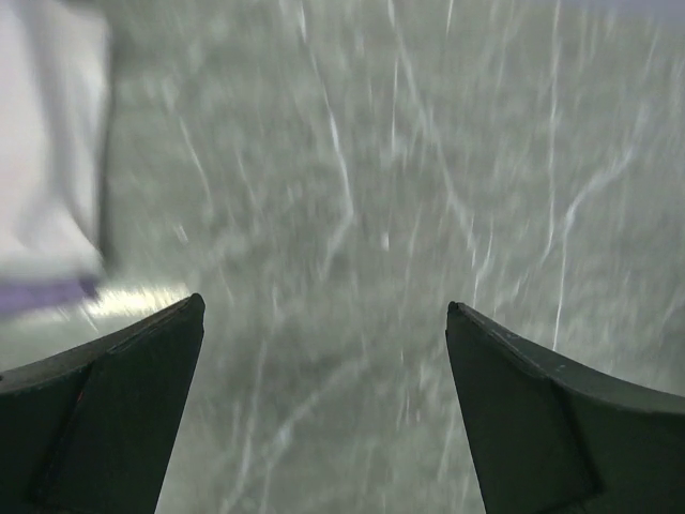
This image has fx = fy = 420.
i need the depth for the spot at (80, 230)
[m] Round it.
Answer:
0.29 m
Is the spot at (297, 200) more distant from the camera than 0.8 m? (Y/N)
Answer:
N
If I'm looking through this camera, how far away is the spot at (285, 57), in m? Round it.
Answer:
0.39 m
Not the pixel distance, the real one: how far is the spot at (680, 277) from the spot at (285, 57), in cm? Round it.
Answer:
54 cm
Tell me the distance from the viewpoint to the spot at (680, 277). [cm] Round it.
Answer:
52 cm
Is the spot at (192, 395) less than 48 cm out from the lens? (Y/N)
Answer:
Y
